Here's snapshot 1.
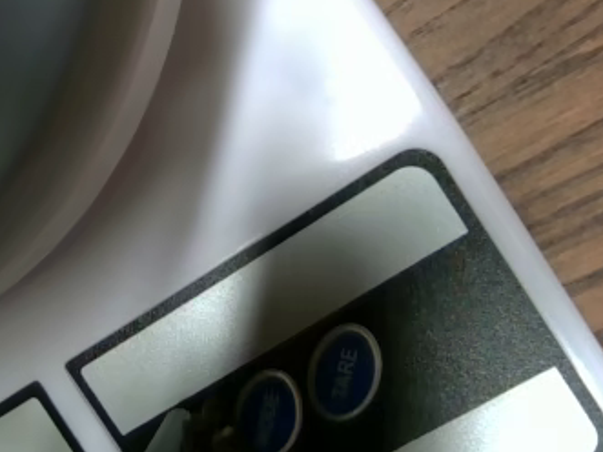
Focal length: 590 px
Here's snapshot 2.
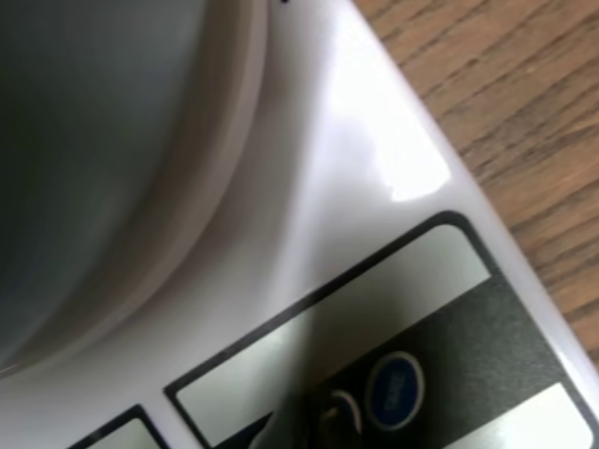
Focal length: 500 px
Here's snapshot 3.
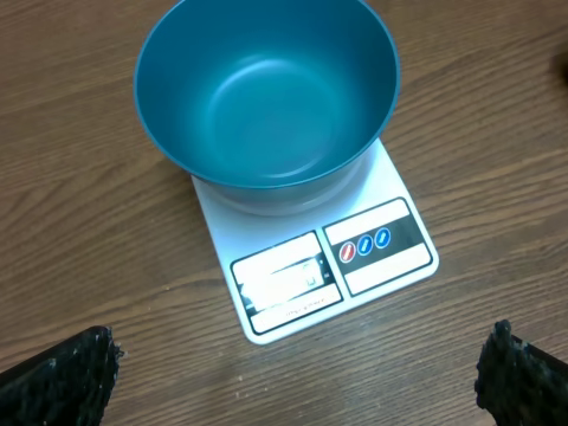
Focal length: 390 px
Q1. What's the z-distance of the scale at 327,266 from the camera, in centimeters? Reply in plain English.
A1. Around 28.0 centimeters.

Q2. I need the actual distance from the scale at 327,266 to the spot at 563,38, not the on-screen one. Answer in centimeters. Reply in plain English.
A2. Best guess: 33.4 centimeters.

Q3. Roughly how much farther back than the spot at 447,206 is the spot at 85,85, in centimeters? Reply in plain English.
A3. 7.0 centimeters more distance.

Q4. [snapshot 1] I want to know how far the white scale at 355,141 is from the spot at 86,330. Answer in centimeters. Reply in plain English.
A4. ~5.3 centimeters

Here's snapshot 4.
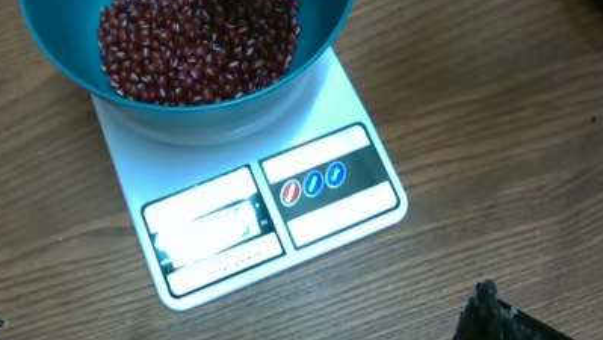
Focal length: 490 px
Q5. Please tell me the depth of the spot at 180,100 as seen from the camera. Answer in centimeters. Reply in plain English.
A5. That's 25.8 centimeters.

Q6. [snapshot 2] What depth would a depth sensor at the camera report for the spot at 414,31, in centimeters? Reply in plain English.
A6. It's roughly 11.7 centimeters from the lens.

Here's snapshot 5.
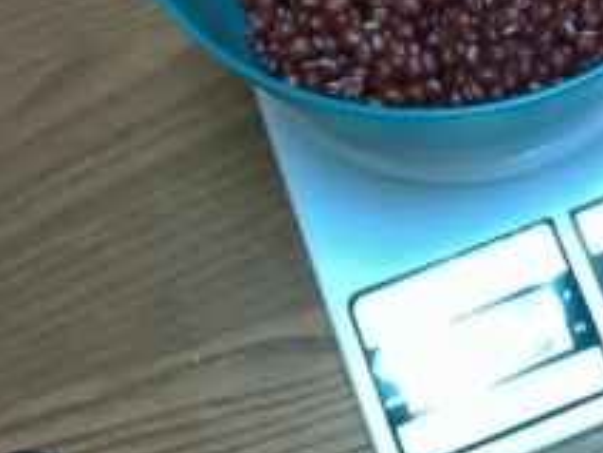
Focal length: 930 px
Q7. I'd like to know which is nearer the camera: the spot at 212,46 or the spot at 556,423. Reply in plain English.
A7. The spot at 212,46, I think.

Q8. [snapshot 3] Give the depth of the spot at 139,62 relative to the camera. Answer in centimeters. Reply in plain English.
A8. About 24.7 centimeters from the camera.

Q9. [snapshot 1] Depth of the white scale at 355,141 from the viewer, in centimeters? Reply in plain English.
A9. That's 9.3 centimeters.

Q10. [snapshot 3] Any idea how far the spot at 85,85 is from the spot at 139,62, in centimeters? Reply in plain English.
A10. 16.7 centimeters or so.

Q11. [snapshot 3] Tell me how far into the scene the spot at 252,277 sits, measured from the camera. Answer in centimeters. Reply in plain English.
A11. 28.0 centimeters or so.

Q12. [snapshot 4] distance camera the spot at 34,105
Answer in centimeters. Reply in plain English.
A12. The camera is 30.5 centimeters from the spot at 34,105.

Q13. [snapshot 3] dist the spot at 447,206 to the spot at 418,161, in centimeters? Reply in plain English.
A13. My estimate is 4.6 centimeters.

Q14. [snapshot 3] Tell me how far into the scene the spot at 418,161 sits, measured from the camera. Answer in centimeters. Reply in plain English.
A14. Roughly 32.5 centimeters.

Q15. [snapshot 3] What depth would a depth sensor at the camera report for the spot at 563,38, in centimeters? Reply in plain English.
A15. Depth: 36.2 centimeters.

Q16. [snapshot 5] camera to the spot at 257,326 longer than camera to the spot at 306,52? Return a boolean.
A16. True

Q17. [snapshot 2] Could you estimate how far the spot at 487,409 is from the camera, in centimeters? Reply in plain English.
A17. It's about 9.2 centimeters away.

